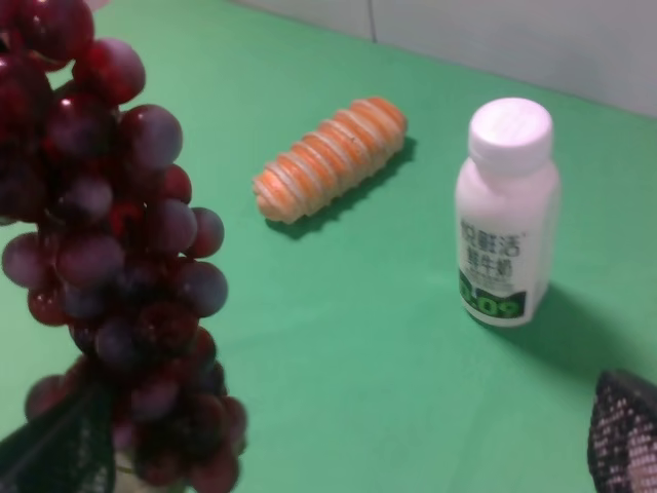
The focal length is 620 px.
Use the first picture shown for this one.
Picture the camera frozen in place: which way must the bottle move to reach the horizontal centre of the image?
left
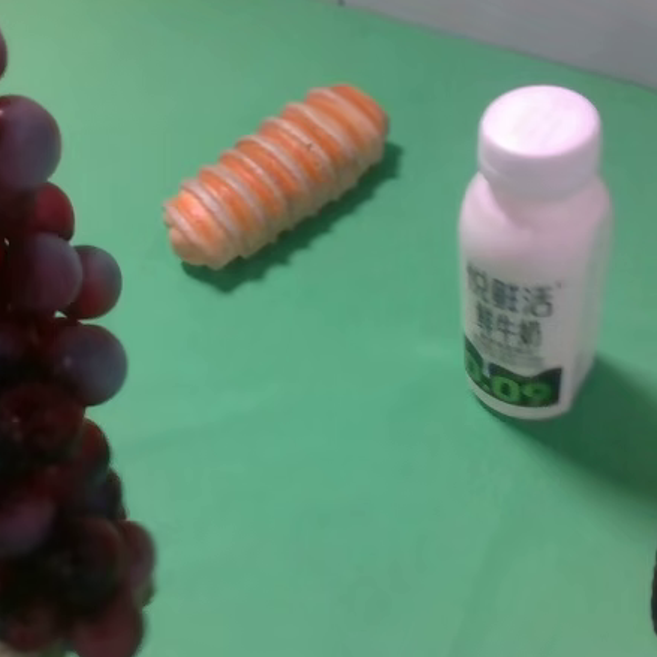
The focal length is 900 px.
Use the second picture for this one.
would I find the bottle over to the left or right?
right
